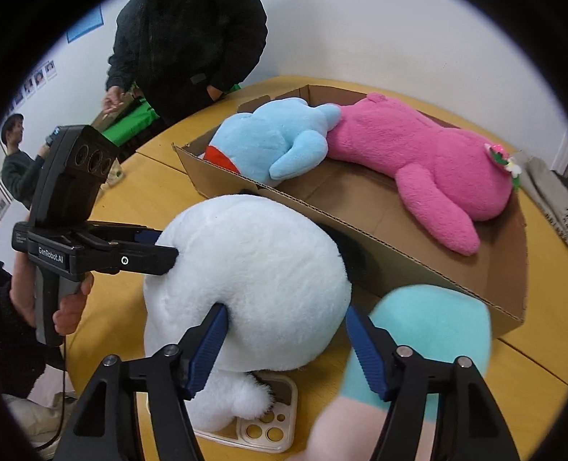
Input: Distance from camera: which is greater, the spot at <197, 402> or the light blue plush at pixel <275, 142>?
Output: The light blue plush at pixel <275, 142>
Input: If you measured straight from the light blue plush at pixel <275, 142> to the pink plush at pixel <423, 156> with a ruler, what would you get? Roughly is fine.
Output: About 0.19 m
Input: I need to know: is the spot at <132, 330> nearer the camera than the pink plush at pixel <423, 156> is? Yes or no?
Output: Yes
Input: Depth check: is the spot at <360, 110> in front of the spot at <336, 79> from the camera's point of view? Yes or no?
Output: Yes
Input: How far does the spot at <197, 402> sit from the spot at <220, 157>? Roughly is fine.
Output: About 0.25 m
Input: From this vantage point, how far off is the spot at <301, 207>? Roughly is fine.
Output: About 0.18 m
